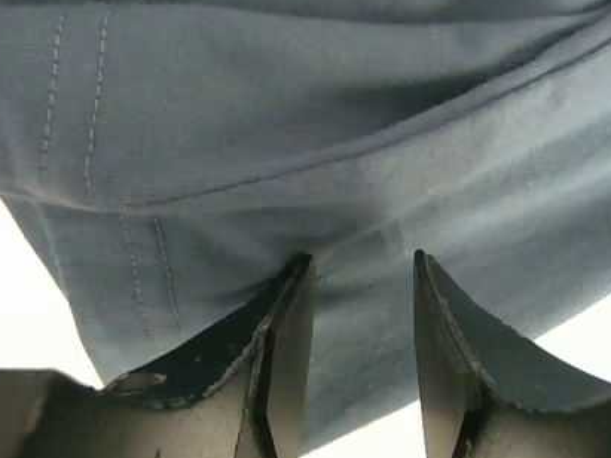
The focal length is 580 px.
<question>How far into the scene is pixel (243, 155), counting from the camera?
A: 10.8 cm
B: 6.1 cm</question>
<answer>A</answer>
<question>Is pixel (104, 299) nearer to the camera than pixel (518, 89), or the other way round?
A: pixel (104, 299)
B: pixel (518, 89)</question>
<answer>B</answer>
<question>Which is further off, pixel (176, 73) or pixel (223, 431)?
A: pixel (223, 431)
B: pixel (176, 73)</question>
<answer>B</answer>
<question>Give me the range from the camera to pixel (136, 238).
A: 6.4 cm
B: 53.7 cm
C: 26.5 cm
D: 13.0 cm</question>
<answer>D</answer>
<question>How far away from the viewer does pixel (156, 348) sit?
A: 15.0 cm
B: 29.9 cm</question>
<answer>A</answer>
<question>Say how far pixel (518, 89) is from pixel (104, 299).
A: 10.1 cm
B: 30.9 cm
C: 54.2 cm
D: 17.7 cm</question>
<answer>A</answer>
